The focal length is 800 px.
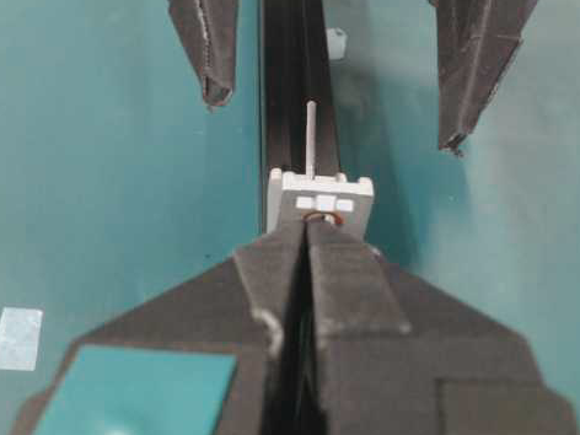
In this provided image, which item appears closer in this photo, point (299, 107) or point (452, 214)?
point (299, 107)

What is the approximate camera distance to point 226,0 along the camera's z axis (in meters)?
0.16

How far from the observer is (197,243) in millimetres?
232

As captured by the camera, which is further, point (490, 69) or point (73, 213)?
point (73, 213)

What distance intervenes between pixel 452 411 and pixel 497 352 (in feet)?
0.04

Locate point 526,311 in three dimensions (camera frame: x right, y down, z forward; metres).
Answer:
(0.069, 0.028, 0.232)

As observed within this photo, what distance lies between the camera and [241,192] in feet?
0.81

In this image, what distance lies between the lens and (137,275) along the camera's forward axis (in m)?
0.22

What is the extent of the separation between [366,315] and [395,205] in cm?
15.5

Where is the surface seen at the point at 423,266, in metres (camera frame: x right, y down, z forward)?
(0.040, 0.015, 0.238)

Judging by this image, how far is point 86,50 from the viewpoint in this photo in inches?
11.04

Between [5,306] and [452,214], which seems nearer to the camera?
[5,306]

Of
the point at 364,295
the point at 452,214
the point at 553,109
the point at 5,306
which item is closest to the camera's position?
the point at 364,295

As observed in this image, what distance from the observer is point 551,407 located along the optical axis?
0.08 meters

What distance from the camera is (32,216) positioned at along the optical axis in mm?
230

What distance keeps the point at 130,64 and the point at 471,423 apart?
227 mm

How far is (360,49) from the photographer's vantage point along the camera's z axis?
0.30m

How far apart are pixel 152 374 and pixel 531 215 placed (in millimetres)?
199

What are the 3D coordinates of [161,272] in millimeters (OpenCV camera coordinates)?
(-36, 15, 224)

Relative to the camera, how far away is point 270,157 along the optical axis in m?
0.21

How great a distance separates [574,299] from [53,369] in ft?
0.49

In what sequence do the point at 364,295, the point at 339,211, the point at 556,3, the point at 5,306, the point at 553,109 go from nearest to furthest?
the point at 364,295, the point at 339,211, the point at 5,306, the point at 553,109, the point at 556,3

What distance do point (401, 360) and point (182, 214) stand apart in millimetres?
159
